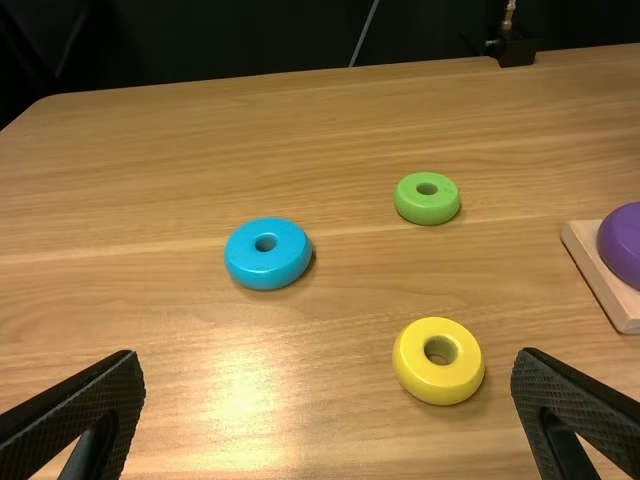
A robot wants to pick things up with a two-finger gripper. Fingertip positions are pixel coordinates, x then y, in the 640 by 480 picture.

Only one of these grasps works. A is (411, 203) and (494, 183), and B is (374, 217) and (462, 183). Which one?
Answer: B

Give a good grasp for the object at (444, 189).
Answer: [[381, 199], [472, 209]]

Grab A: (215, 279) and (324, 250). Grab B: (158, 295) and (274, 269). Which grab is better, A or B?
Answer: A

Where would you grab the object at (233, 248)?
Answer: [[213, 273], [323, 246]]

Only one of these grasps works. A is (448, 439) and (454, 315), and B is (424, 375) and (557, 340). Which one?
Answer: A

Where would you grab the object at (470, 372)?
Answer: [[376, 348], [500, 390]]

